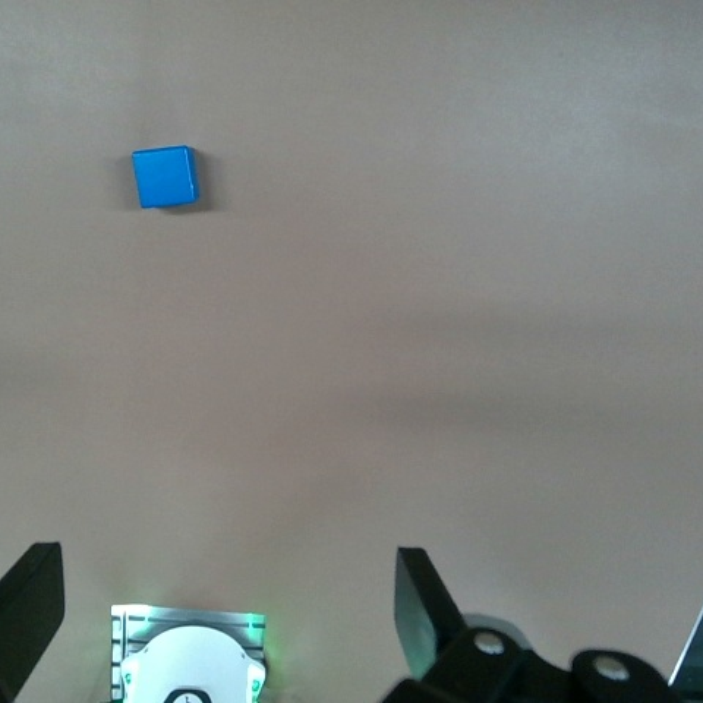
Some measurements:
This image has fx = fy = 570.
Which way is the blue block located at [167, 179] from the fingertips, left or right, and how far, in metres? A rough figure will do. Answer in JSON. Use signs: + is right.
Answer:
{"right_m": -0.08}
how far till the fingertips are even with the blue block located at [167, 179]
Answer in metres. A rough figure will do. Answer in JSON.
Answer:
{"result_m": 0.36}
